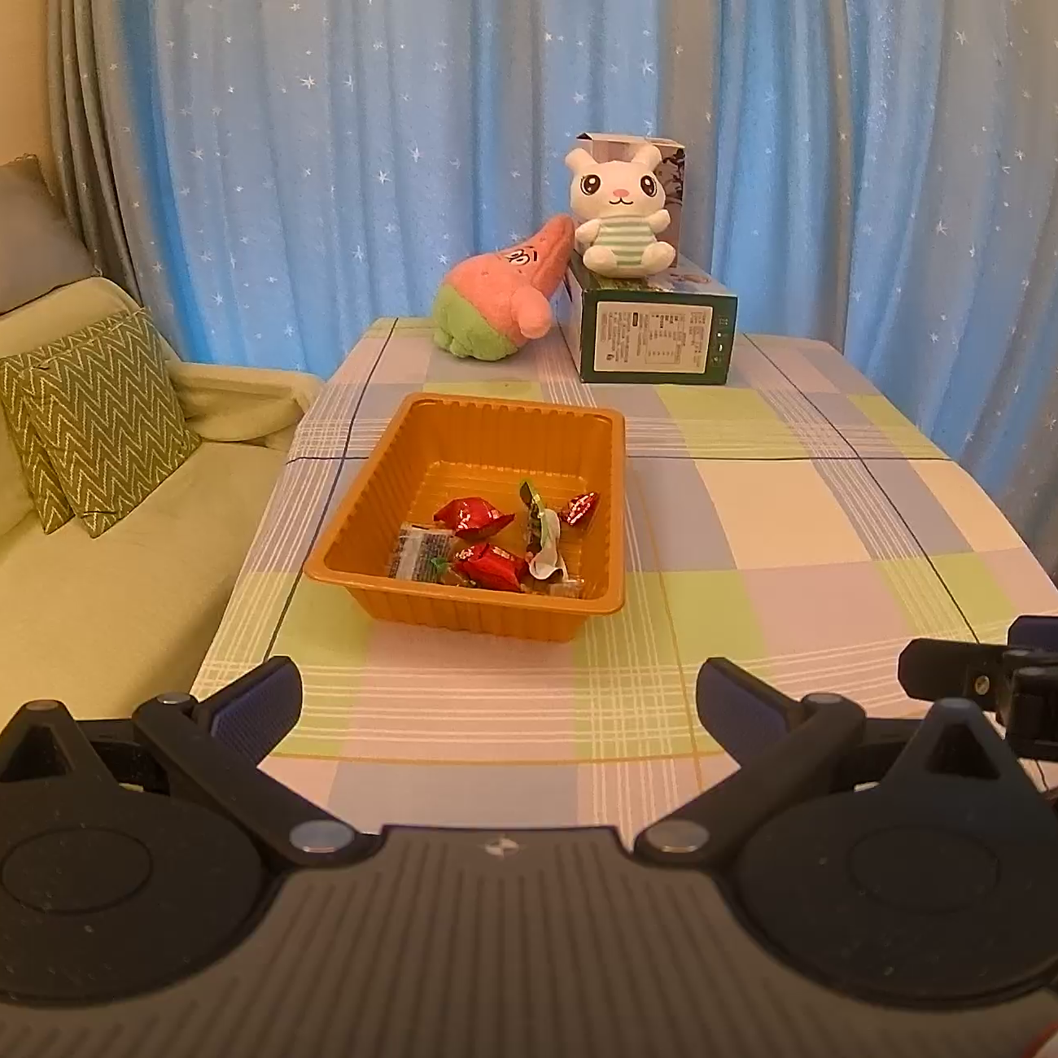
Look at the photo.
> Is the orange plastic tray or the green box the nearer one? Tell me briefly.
Pretty sure it's the orange plastic tray.
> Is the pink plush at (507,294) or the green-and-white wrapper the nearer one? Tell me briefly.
Pretty sure it's the green-and-white wrapper.
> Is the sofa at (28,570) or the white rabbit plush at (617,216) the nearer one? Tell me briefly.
Pretty sure it's the white rabbit plush.
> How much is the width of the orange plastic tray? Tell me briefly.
I'd say 0.213 metres.
